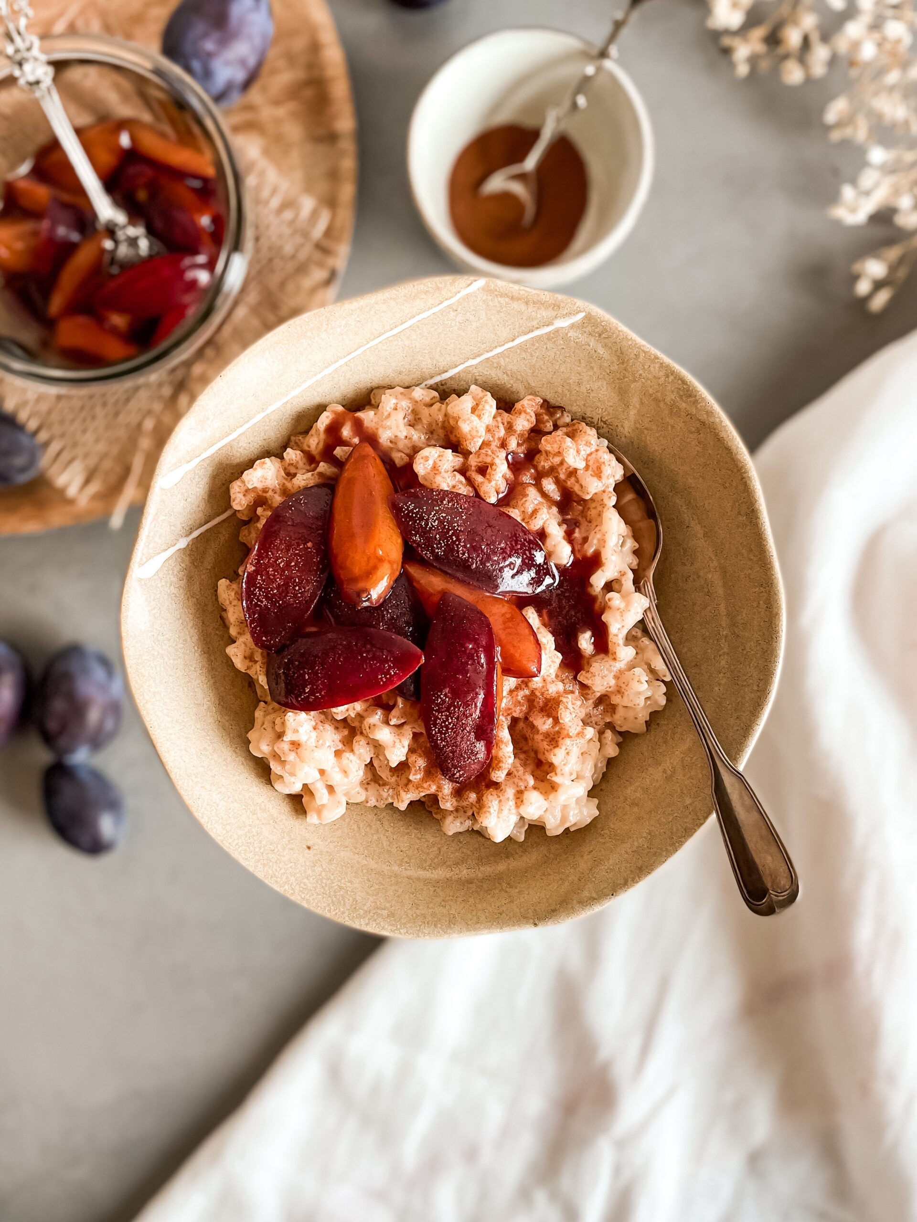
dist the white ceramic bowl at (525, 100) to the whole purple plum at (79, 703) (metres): 0.245
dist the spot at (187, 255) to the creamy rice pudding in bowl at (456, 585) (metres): 0.139
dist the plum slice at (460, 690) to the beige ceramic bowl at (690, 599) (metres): 0.072
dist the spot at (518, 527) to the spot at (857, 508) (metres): 0.156
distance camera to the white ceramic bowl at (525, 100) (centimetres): 42.0
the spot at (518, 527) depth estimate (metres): 0.319
